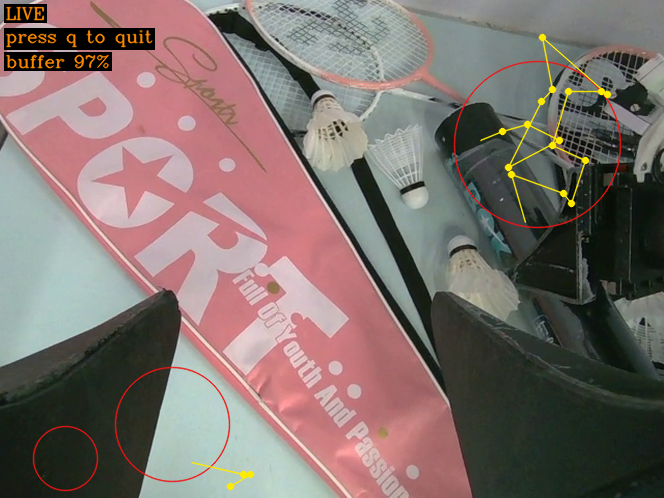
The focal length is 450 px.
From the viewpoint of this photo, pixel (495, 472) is 10.1 centimetres away.
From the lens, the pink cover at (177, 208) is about 40.5 centimetres away.
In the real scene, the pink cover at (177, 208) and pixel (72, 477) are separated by 34.7 centimetres, point to point.
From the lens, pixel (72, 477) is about 8.1 centimetres away.
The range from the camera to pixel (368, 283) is 41.4 centimetres.
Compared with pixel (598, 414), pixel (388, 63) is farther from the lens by 46.4 centimetres.
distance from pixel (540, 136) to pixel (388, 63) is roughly 19.9 centimetres
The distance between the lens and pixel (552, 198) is 51.2 centimetres.
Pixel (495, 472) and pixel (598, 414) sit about 4.3 centimetres from each other.
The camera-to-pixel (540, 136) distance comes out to 53.8 centimetres.
